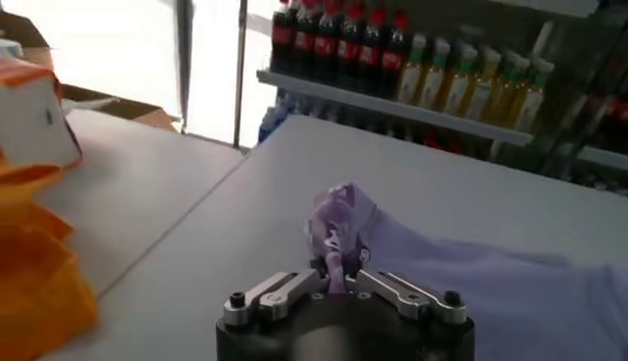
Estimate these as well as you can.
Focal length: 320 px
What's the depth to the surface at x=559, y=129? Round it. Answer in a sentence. The surface at x=559, y=129 lies at roughly 89 centimetres from the camera.
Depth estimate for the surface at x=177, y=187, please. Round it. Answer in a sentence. From the viewpoint of this photo, the surface at x=177, y=187 is 33 centimetres away.
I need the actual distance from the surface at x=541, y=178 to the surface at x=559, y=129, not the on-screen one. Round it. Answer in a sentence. The segment joining the surface at x=541, y=178 and the surface at x=559, y=129 has a length of 51 centimetres.
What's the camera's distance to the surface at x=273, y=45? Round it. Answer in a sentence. Measured from the camera, the surface at x=273, y=45 is 106 centimetres away.
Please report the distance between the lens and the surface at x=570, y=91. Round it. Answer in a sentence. The range from the camera to the surface at x=570, y=91 is 95 centimetres.
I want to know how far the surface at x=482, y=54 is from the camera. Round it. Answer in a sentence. The distance from the camera to the surface at x=482, y=54 comes out to 97 centimetres.
